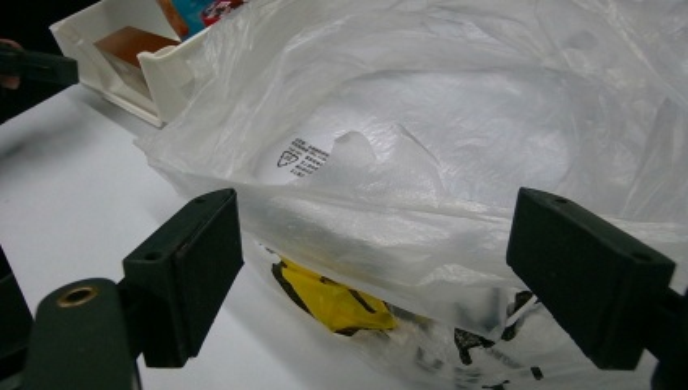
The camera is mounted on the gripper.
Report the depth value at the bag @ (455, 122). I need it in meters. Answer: 0.252 m
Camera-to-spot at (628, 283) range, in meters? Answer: 0.064 m
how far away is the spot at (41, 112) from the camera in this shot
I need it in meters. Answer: 0.447 m
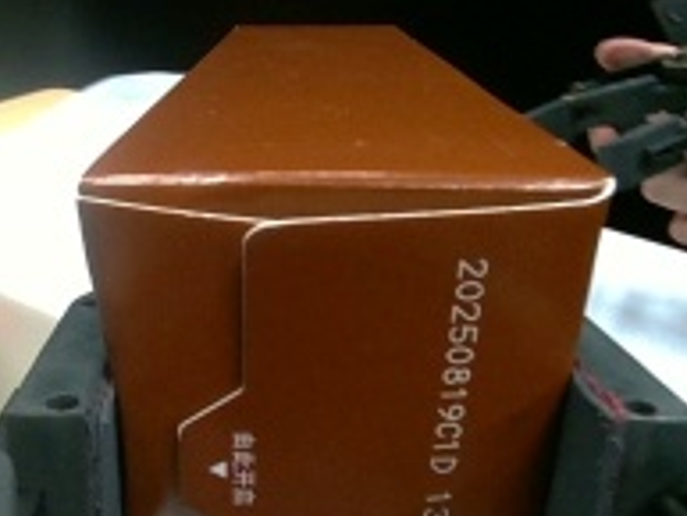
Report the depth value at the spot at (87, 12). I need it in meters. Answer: 1.499 m
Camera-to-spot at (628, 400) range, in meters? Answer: 0.077 m
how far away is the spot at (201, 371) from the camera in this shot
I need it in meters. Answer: 0.076 m
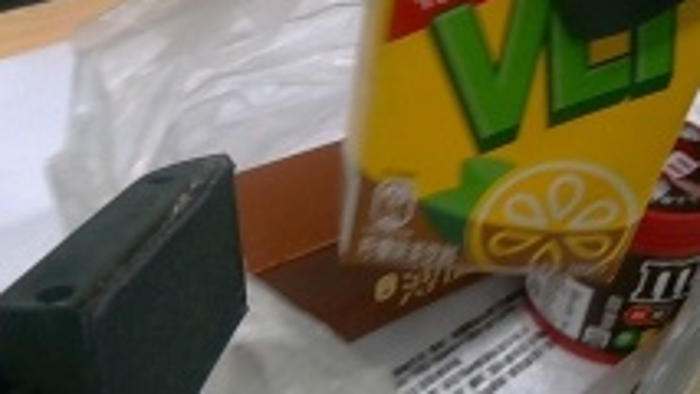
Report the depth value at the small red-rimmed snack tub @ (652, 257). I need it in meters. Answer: 0.217 m
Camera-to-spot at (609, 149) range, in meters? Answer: 0.137 m
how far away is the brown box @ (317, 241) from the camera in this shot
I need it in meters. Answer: 0.226 m
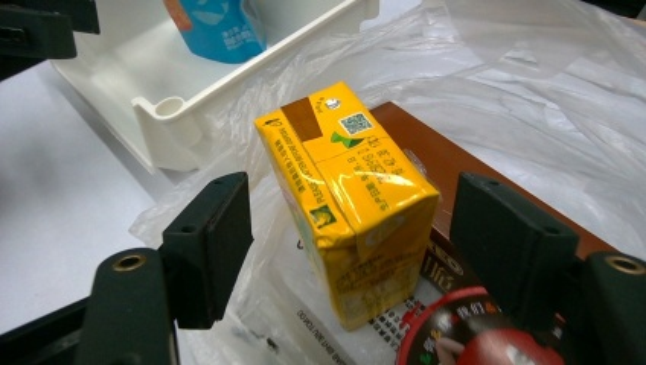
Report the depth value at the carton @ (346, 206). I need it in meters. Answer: 0.100 m
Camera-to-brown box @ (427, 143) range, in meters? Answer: 0.179 m
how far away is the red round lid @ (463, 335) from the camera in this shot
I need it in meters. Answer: 0.104 m
